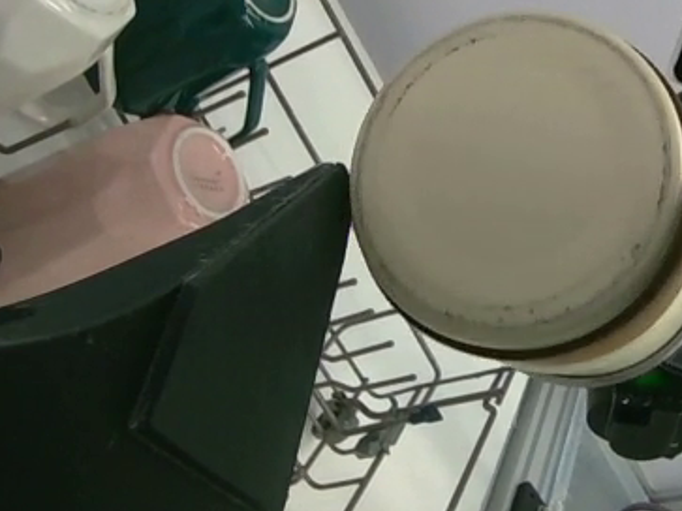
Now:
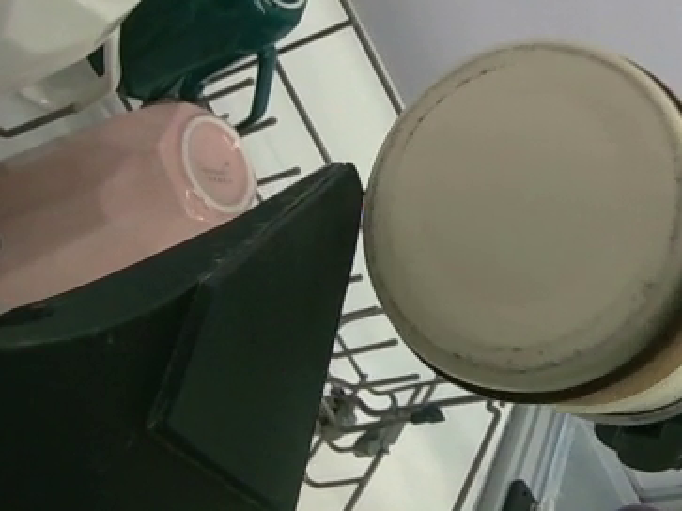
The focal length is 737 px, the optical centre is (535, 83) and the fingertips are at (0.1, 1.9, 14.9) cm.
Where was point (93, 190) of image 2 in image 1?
[88, 201]
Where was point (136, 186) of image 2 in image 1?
[129, 196]
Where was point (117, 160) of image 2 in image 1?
[111, 172]
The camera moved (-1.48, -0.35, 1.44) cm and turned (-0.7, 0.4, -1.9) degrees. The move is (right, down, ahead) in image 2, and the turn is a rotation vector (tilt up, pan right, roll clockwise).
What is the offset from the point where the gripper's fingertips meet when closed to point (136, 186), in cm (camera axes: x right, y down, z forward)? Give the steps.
Same point in image 1: (129, 196)
Lens distortion: small
With the camera's turn undone = (129, 196) rotated by (0.7, -0.4, 1.9) degrees = (120, 174)
Disparity in x = 120 - 136 = -16 px
Pixels from centre = 120 - 535 = -415 px
Depth = (focal length · move right - pixels from centre · move ahead) / disparity = (737 · (-1.48) - (-415) · 1.44) / (-16) = (-1090.76 - (-597.6)) / (-16) = -493.16 / (-16) = 30.8 cm
Right of the camera ≈ -16.9 cm
Down from the camera ≈ 4.4 cm
From the fingertips = (right, down, depth) - fingertips = (-16.9, 4.4, 30.8) - (0.1, 1.9, 14.9) = (-17.0, 2.5, 15.9) cm
Between the fingers? no
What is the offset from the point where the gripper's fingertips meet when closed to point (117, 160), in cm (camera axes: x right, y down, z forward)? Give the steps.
Same point in image 1: (111, 172)
Lens distortion: small
With the camera's turn undone = (111, 172) rotated by (0.7, -0.4, 1.9) degrees = (102, 149)
Disparity in x = 102 - 117 = -15 px
Pixels from centre = 102 - 535 = -433 px
Depth = (focal length · move right - pixels from centre · move ahead) / disparity = (737 · (-1.48) - (-433) · 1.44) / (-15) = (-1090.76 - (-623.52)) / (-15) = -467.24 / (-15) = 31.1 cm
Right of the camera ≈ -17.9 cm
Down from the camera ≈ 3.3 cm
From the fingertips = (right, down, depth) - fingertips = (-17.9, 3.3, 31.1) - (0.1, 1.9, 14.9) = (-18.0, 1.4, 16.2) cm
Between the fingers? no
